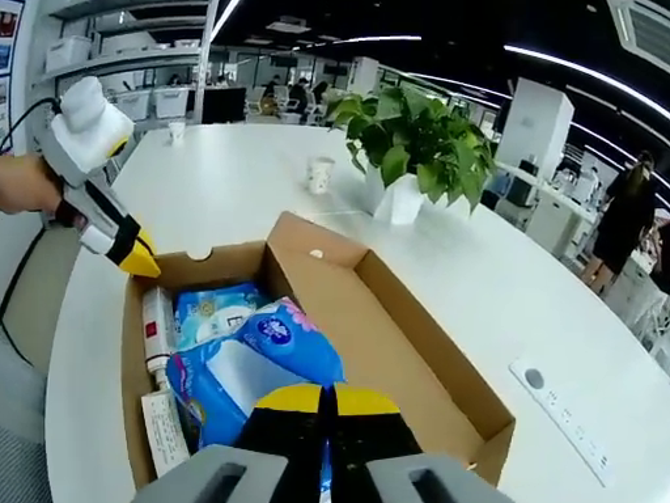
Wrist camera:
### Could you estimate how far the surface at [441, 411] is from the camera?
22.5 centimeters

### 50 centimeters — is the surface at [453, 408] closer than that to the camera? Return a boolean.
true

### How far into the scene is the surface at [524, 106], counting from the camera?
394.6 centimeters

### What is the distance between the camera and the surface at [525, 384]?
29.4 centimeters

### How far is the surface at [347, 269] beyond the surface at [151, 387] as seen from the camera?
20.7 centimeters

### Give me the depth of the surface at [534, 119].
384.8 centimeters

